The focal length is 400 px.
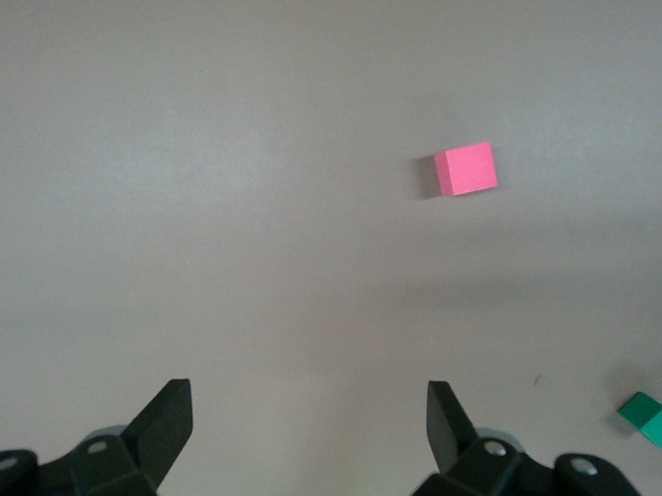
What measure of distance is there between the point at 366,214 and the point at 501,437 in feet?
1.374

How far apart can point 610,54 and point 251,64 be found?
0.500 m

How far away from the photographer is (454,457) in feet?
0.380

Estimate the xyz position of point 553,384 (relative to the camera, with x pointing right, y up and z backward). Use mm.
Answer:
(346, -209, -627)

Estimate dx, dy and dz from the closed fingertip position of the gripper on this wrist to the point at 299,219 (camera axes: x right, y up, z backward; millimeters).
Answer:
(-40, 110, -423)

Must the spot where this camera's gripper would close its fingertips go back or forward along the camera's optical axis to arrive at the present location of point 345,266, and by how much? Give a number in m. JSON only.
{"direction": "forward", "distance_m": 0.434}

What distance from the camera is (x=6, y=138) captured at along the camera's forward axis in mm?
569

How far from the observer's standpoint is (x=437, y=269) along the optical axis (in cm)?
59.9

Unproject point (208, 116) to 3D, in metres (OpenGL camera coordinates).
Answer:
(-0.178, 0.193, -0.565)

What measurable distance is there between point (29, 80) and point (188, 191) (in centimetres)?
26.6

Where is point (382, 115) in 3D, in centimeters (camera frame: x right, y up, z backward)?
(6.8, 19.4, -56.6)

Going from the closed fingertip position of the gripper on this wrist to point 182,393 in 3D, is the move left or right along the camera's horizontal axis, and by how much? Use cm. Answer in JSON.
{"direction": "left", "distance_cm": 4.4}

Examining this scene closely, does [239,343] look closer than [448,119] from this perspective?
No

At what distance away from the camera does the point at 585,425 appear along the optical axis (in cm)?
63.7

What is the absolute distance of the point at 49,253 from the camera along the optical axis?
0.594 meters

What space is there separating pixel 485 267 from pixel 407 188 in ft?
0.550

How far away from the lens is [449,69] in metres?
0.557

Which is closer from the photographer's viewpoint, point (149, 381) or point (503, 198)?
point (503, 198)

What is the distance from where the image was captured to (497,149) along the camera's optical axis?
0.573 metres

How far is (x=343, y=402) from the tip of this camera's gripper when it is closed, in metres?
0.498

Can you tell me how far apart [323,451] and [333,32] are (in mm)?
631

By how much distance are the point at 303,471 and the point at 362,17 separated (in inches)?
27.30

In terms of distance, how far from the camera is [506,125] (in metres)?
0.568

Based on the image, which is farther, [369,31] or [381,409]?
[381,409]

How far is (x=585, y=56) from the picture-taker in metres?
0.555
